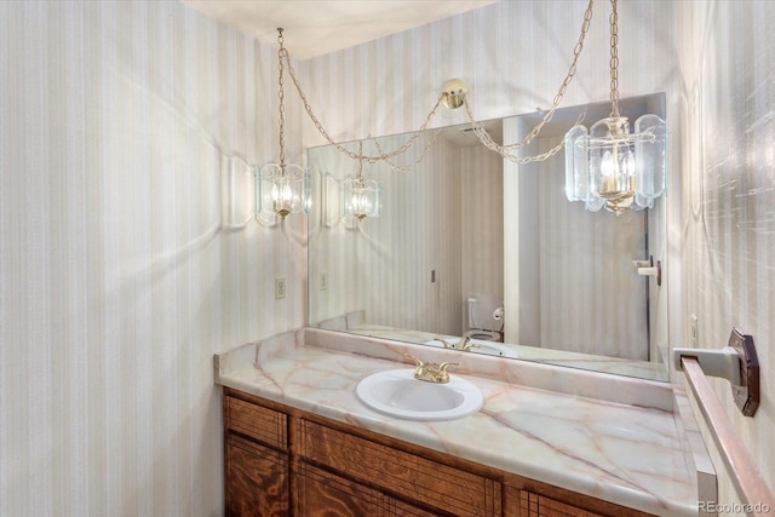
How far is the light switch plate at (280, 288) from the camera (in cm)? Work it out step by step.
Edges: (280, 277), (280, 299)
Real size: about 11.7 cm
Size in pixels = 299 - 277 = 22 px
Focal length: about 400 px
Distance from the camera = focal length * real size / size in pixels = 400 * 11.7 / 22 = 212.7 cm
